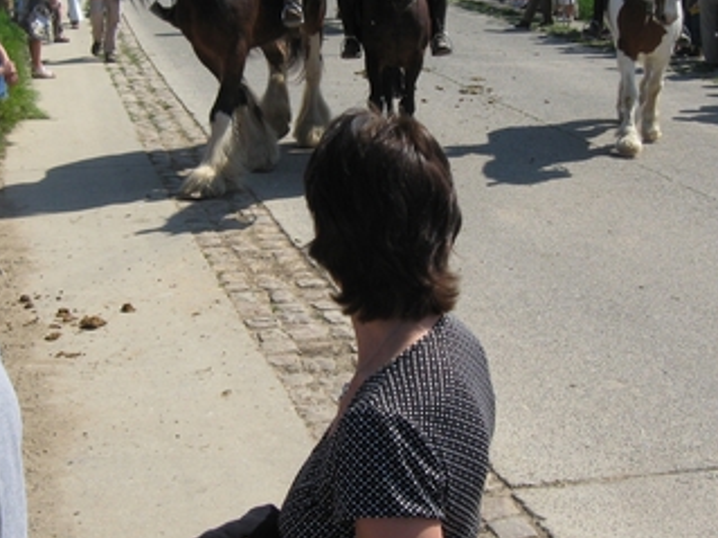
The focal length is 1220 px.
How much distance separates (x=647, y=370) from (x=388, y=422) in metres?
4.45

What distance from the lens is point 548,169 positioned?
1065 centimetres

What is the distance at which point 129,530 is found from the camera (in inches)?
180

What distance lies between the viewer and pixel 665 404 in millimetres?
5765

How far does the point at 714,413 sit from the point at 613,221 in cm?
352

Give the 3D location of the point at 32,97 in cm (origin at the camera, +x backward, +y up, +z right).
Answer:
(-1375, 194, -370)

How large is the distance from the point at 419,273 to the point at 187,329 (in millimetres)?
4648

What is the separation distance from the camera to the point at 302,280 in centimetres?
760

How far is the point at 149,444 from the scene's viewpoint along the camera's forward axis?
207 inches

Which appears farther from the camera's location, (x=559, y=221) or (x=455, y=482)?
(x=559, y=221)

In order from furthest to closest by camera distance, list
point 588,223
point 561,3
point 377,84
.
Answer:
point 561,3, point 377,84, point 588,223

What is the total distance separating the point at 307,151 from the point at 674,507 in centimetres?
741

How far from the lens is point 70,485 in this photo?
16.1 feet

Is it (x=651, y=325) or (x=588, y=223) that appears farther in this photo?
(x=588, y=223)

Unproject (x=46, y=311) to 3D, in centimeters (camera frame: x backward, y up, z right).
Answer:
(-692, -24, -176)

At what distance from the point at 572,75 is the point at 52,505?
12.6 m

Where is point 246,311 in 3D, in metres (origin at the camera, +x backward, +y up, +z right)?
(-6.99, -0.24, -0.64)

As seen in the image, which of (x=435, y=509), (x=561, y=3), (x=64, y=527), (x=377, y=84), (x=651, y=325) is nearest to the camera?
(x=435, y=509)

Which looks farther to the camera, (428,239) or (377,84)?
(377,84)

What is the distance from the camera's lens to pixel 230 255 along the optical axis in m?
8.11

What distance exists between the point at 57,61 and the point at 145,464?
13.4 metres

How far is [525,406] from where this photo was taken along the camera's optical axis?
573 cm

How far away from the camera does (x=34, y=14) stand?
53.5 ft
